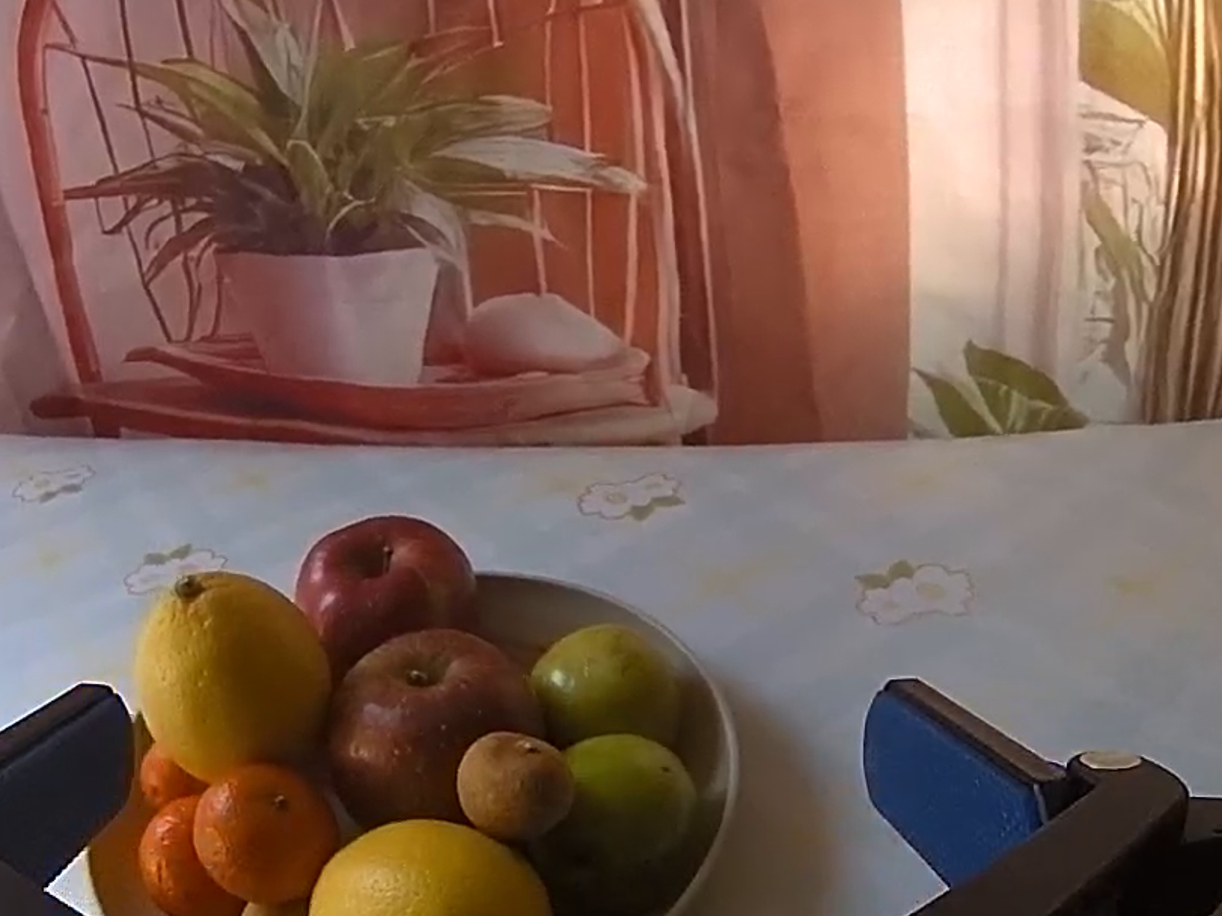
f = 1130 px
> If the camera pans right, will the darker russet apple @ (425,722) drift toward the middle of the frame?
no
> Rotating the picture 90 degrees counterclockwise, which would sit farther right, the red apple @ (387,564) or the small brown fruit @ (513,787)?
the small brown fruit
